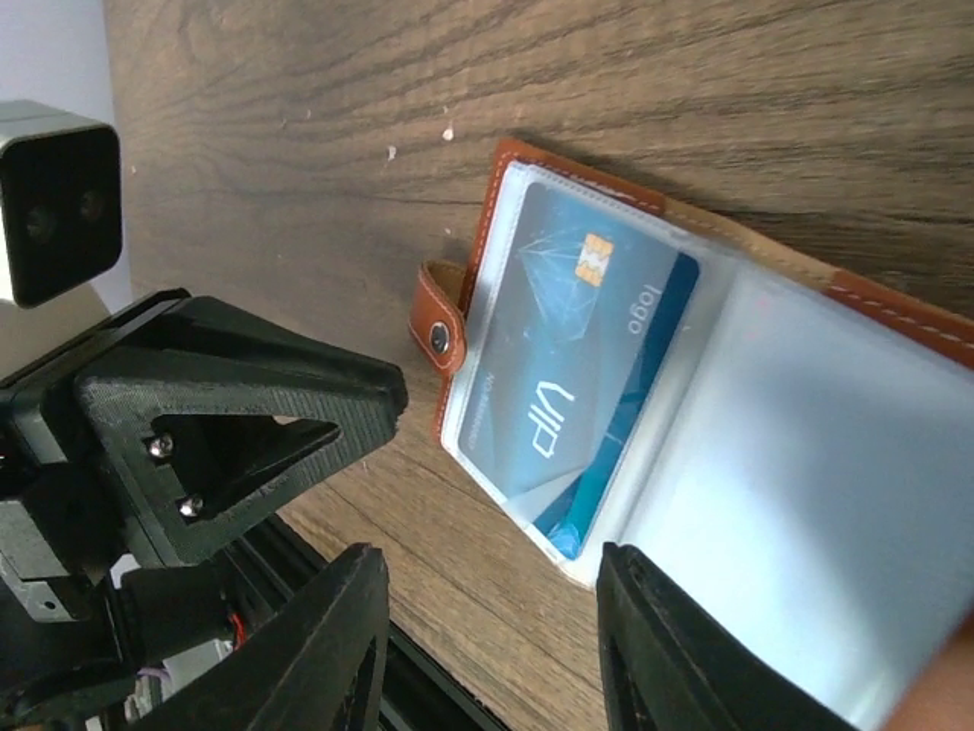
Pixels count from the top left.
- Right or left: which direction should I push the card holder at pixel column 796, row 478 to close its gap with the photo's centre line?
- Left
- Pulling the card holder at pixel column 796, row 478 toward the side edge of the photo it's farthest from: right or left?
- Left
